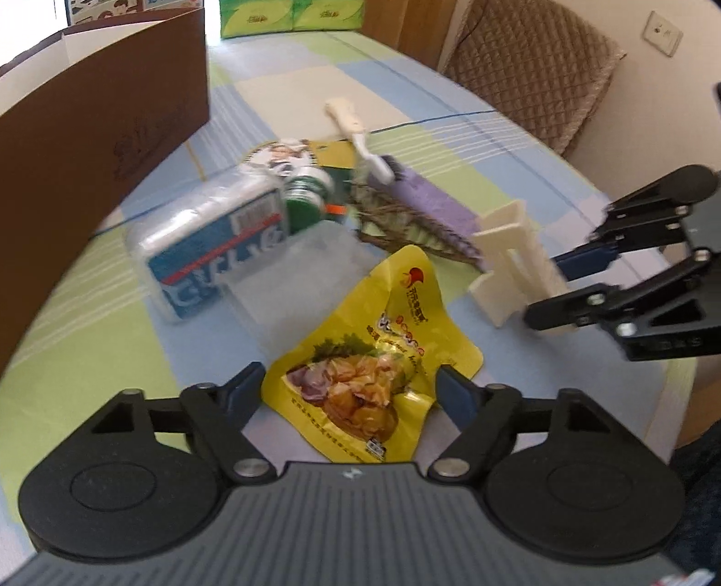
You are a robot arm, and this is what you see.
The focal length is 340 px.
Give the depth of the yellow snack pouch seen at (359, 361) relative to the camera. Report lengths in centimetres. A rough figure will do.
15cm.
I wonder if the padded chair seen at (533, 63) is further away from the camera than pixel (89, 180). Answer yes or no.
Yes.
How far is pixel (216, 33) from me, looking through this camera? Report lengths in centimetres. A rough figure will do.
41cm.
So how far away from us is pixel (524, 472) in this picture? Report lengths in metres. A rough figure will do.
0.06m.
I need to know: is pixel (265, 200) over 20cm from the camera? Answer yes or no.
No.
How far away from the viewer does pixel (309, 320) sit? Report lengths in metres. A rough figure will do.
0.16m.
